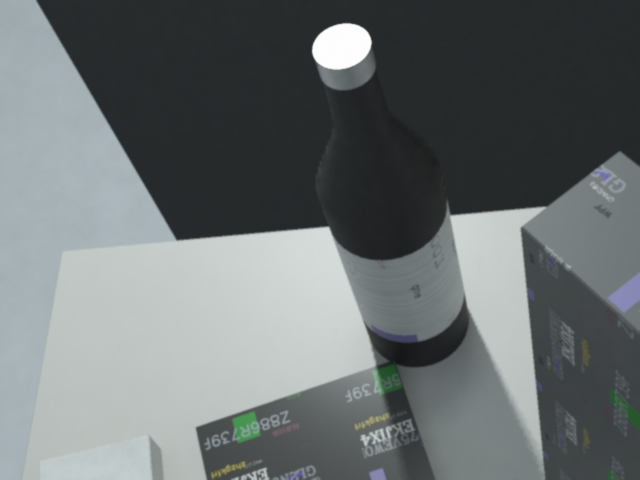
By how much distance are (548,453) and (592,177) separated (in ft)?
0.834

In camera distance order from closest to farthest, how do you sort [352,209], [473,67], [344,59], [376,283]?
[344,59] → [352,209] → [376,283] → [473,67]

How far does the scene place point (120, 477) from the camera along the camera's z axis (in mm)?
763

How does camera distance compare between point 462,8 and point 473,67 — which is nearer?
point 462,8

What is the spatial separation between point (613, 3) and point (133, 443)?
1.742 feet

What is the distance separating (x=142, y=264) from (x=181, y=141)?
23.7 cm

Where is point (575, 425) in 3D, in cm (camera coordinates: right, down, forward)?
(13.7, 9.9, 58.8)

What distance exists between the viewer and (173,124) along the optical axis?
1.074 meters

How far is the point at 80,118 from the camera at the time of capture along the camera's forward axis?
215.5 centimetres

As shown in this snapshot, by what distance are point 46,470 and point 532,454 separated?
1.115 feet

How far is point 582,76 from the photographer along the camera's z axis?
1000 mm

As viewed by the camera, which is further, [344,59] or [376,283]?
[376,283]

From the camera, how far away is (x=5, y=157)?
2140mm

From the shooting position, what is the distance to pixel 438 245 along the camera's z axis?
681mm

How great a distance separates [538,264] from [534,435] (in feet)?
0.974

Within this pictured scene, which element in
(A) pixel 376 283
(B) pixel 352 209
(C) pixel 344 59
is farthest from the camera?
(A) pixel 376 283

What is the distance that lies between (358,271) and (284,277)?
17.2cm

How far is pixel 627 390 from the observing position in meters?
0.486

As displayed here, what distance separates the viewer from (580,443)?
60.1 cm

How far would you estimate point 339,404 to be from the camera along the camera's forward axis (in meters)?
0.779

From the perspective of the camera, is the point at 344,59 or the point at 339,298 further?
the point at 339,298

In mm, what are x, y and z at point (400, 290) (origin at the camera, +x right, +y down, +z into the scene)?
(51, 32, 699)

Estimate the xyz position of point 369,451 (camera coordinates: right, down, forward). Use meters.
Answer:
(0.034, 0.146, 0.755)
